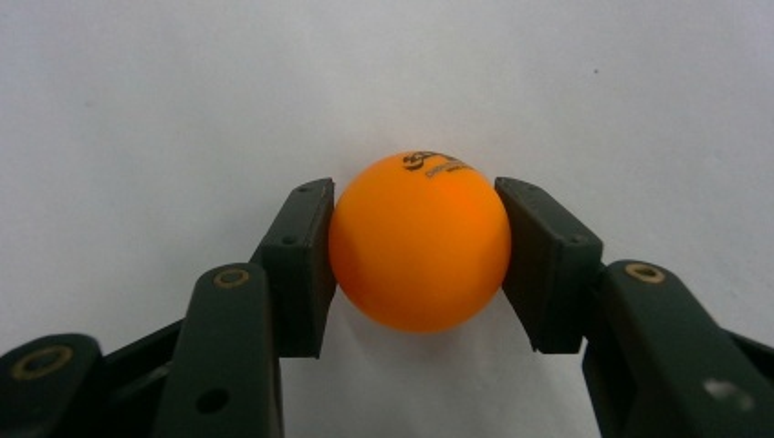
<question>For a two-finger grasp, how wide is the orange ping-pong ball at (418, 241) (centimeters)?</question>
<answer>Around 3.9 centimeters, I'd say.</answer>
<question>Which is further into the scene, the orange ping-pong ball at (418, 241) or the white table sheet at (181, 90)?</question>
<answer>The white table sheet.</answer>
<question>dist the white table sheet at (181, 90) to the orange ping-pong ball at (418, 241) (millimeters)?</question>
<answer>Best guess: 84 millimeters.</answer>
